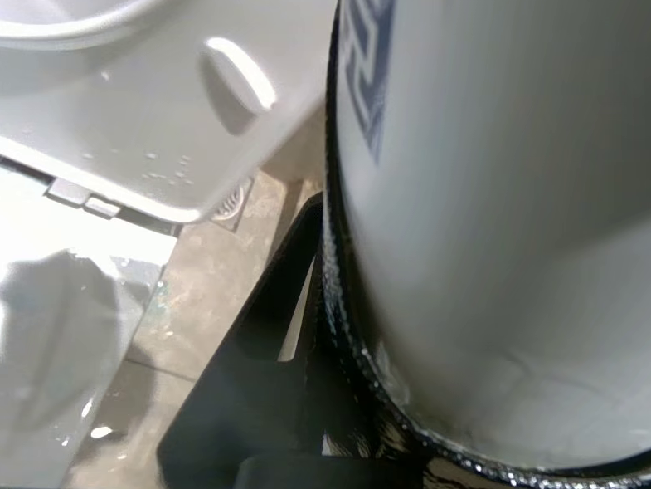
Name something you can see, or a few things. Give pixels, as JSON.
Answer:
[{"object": "white bottle", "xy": [608, 186]}]

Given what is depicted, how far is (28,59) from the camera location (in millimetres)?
270

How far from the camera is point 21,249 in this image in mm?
366

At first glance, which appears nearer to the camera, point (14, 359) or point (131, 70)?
point (131, 70)

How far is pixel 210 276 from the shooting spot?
910 millimetres

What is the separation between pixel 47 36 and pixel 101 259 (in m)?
0.175

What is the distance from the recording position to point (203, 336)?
87.4 cm

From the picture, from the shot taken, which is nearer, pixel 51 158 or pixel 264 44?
pixel 264 44

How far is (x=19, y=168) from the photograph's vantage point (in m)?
0.354

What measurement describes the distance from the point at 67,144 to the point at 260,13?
0.156 m

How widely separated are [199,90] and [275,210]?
73.7 cm

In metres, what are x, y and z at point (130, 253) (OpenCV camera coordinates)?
(-0.139, 0.006, 0.403)

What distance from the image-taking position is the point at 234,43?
0.805 ft

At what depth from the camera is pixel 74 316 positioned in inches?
14.80

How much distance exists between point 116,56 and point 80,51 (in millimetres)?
16

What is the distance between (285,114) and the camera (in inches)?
11.02

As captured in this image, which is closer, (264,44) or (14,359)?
(264,44)

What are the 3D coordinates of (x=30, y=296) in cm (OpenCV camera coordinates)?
(-18.7, 3.3, 36.4)
